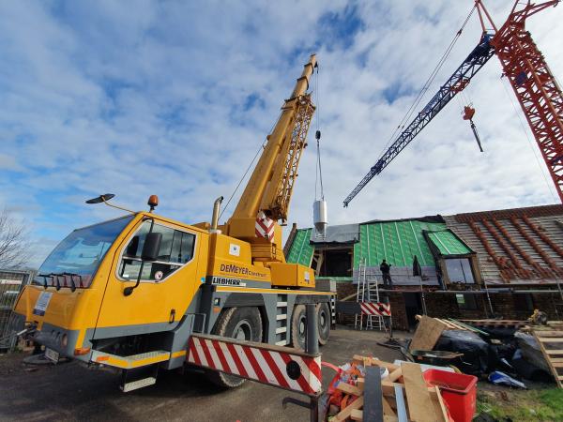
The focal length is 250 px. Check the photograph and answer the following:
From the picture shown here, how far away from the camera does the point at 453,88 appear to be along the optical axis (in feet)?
67.8

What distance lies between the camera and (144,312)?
10.2 ft

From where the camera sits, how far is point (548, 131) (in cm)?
1378

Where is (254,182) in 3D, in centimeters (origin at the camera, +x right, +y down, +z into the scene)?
(-70, -75, 655)

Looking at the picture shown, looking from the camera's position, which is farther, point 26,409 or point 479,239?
point 479,239

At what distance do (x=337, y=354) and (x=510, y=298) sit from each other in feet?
29.1

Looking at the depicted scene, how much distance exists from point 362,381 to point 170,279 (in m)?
2.72

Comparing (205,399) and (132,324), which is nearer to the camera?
(132,324)

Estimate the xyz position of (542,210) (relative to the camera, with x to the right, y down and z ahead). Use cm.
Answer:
(1484, -3, 1423)

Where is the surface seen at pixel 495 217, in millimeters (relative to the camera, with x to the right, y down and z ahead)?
(12675, 361, 14820)

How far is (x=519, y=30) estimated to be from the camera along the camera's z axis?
14.8m

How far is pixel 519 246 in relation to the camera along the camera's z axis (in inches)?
485

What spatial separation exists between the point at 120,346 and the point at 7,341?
15.4 feet

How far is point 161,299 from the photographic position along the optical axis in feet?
10.9

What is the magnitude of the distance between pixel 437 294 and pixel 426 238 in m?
3.51

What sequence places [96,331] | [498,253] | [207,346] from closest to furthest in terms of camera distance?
[96,331]
[207,346]
[498,253]

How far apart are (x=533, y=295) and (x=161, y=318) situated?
13900 mm

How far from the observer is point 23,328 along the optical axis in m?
3.46

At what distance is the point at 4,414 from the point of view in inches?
125

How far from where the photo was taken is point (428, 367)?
3365 mm

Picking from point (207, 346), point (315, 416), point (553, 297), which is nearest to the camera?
point (315, 416)

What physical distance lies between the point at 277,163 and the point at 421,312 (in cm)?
1162

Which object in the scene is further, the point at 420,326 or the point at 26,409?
the point at 420,326
